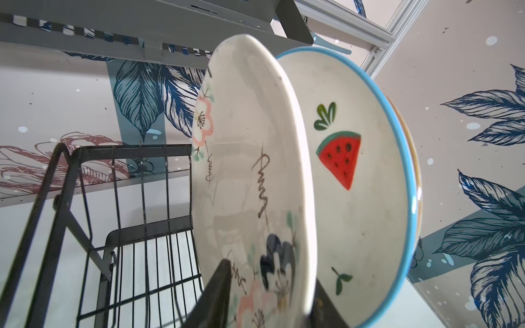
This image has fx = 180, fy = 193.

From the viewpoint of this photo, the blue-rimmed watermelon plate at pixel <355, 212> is 11 centimetres away.
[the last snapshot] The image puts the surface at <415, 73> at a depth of 49 centimetres.
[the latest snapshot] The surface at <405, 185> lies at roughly 8 centimetres from the camera.
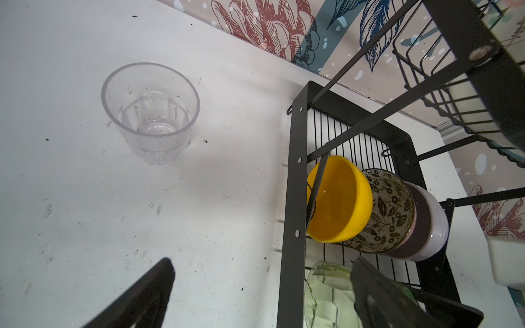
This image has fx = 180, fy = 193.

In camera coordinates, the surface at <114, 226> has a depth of 20 centimetres.
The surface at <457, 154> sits 66 centimetres from the camera.
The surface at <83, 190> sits 20 centimetres from the camera.
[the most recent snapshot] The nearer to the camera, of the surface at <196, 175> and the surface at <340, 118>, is the surface at <196, 175>.
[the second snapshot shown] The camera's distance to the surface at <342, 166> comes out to 25 centimetres.
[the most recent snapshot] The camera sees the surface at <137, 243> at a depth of 20 centimetres.
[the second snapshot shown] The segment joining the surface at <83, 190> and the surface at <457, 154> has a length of 101 centimetres.
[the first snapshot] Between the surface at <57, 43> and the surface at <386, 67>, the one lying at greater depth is the surface at <386, 67>.
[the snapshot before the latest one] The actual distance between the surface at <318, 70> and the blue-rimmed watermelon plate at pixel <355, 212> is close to 9 centimetres.
